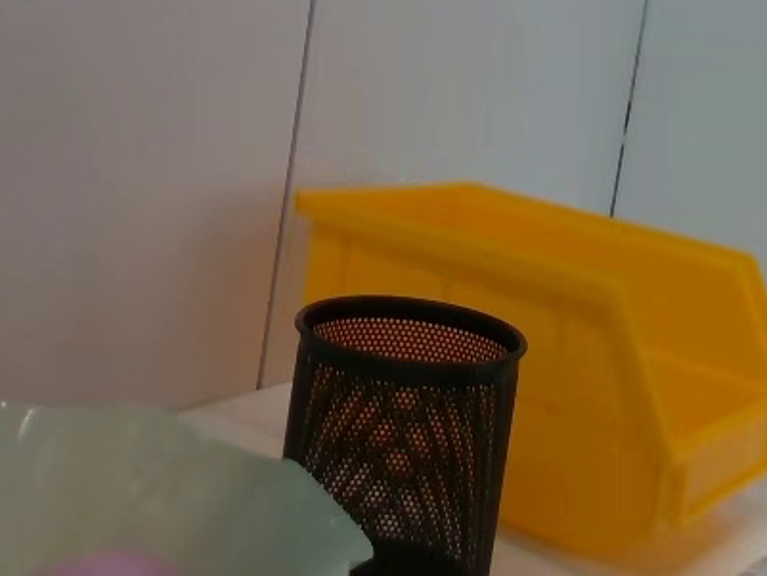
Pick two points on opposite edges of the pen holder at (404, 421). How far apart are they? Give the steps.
True size ~ 7.6 cm
Edges: (287, 426), (508, 449)
Apparent size = sqrt((508 - 287)**2 + (449 - 426)**2) = 222 px
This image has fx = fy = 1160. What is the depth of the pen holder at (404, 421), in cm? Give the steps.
Distance = focal length * true size / apparent size = 1160 * 7.6 / 222 = 39.7 cm
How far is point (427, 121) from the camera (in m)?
0.72
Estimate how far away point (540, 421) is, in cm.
49.1
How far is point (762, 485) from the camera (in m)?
0.61
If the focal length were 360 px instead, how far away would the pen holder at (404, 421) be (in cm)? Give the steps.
Distance = focal length * true size / apparent size = 360 * 7.6 / 222 = 12.3 cm
